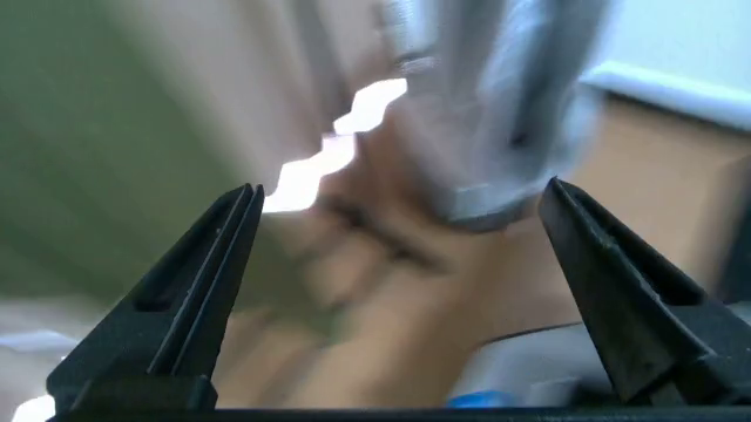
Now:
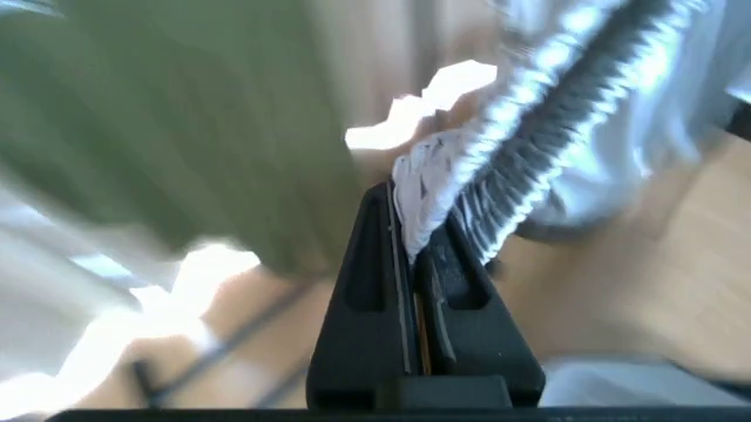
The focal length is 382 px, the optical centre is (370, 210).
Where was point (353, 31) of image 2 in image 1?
[253, 75]
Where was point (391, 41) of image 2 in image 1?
[293, 78]
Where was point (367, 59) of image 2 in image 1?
[273, 98]
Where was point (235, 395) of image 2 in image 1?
out of view
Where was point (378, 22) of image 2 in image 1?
[276, 63]
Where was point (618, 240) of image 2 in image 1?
[539, 220]
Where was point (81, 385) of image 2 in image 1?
out of view
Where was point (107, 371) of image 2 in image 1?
out of view
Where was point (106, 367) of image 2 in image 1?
out of view
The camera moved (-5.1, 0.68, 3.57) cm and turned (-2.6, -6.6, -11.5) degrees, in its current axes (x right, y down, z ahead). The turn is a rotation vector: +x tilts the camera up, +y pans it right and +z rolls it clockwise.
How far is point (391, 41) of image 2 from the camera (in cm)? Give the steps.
In image 1: (293, 78)
Lens distortion: small
With the camera's turn undone = (293, 78) rotated by (2.6, 6.6, 11.5) degrees = (366, 52)
Shift in x = 366 - 391 = -25 px
Pixels from centre = 366 - 370 = -4 px
Depth = (focal length * move right - pixels from centre * move ahead) / shift = (382 * (-5.1) - (-4) * 3.57) / (-25) = (-1948.2 - (-14.28)) / (-25) = -1933.92 / (-25) = 77.4 cm
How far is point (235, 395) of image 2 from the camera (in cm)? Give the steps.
In image 1: out of view, so can't triangulate
Estimated depth: about 77.1 cm
